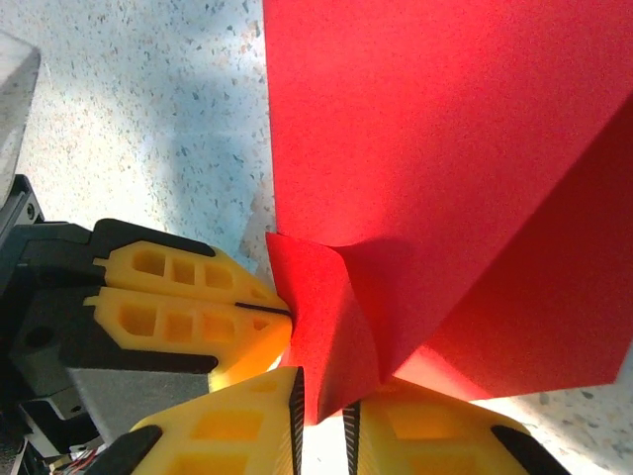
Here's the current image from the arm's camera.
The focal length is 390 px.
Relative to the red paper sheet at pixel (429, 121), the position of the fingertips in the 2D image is lower.
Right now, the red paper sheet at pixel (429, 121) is 66 millimeters from the gripper tips.
